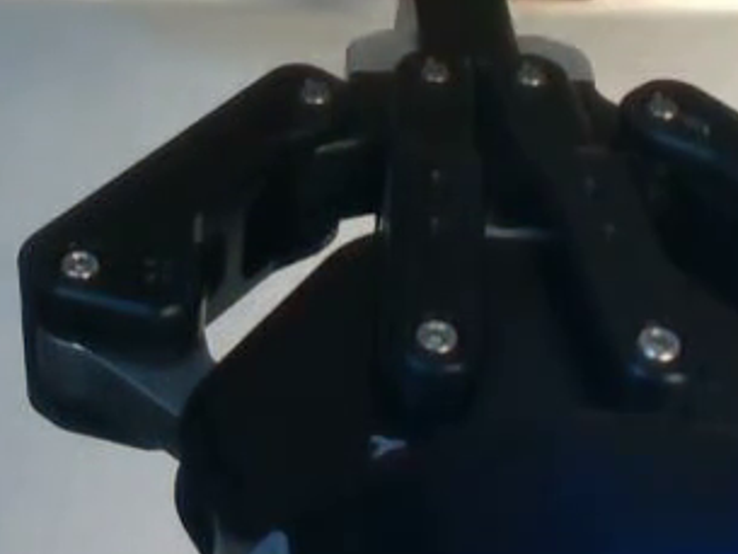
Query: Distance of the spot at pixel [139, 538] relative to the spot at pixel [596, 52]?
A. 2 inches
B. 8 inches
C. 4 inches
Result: B.
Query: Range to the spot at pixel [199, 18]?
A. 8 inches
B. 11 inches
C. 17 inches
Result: C.
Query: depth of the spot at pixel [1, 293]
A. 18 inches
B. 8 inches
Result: A.
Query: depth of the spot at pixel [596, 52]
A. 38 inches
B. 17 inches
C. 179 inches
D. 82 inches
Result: B.
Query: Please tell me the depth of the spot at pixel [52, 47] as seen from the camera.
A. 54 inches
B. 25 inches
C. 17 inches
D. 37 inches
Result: C.
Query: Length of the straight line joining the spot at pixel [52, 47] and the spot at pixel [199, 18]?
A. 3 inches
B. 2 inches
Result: B.
